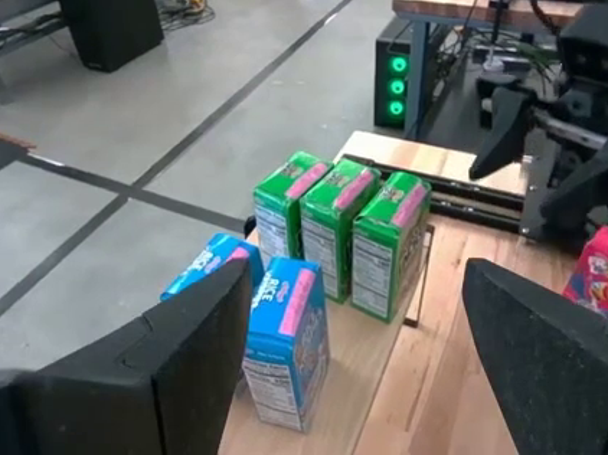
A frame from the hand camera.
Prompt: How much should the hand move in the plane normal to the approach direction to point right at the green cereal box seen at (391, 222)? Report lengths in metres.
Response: 0.044 metres to the right, 0.088 metres down

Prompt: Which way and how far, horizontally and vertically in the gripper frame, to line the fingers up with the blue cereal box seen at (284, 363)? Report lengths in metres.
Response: 0.035 metres to the left, 0.148 metres down

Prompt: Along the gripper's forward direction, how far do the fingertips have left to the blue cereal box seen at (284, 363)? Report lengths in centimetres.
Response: Approx. 15.2 centimetres

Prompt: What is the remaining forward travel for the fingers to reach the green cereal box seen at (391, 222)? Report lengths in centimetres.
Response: Approx. 24.6 centimetres

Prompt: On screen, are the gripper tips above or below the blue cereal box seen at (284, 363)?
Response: Above

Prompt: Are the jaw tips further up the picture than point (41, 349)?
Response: Yes

